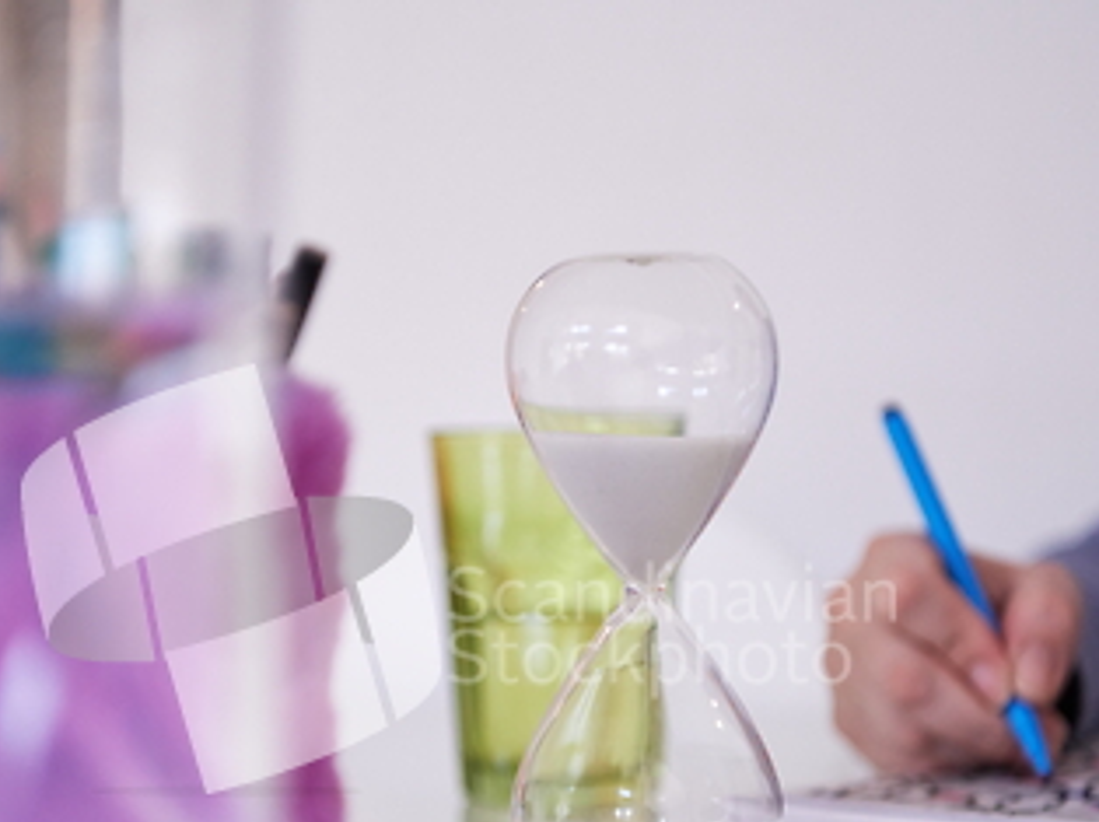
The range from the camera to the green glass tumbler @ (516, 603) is 80 centimeters.
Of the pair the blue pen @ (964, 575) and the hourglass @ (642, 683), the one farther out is the blue pen.
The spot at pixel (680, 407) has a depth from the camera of 63 centimeters.
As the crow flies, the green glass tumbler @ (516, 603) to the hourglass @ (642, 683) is 13 centimeters.
